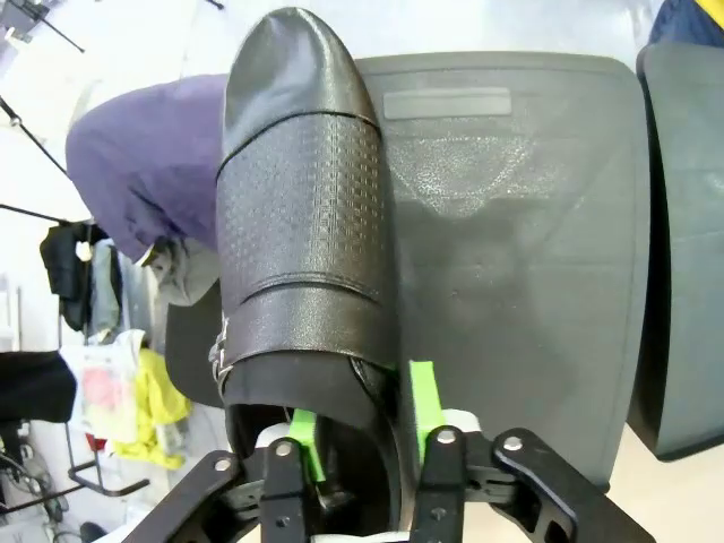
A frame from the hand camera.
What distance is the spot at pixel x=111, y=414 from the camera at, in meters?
about 1.21 meters

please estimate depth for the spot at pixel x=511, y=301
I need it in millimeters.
about 202 millimeters

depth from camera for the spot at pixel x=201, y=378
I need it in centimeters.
about 88 centimeters

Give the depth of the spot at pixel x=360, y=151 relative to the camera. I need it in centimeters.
about 16 centimeters

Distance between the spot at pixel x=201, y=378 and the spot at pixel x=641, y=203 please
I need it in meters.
about 0.92 meters

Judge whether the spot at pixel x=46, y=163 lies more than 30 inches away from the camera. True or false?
true

